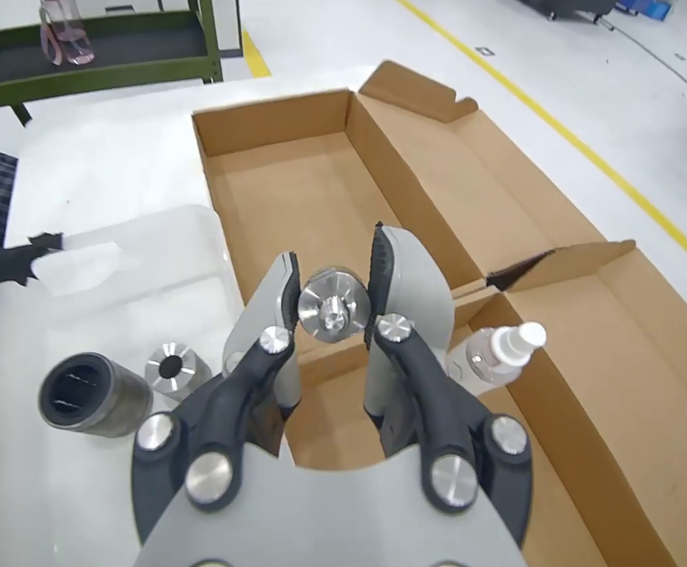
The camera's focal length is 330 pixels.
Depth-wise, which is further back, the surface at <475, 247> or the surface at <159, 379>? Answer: the surface at <475, 247>
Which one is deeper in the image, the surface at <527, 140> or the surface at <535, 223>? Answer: the surface at <527, 140>
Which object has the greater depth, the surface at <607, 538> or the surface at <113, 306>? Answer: the surface at <113, 306>
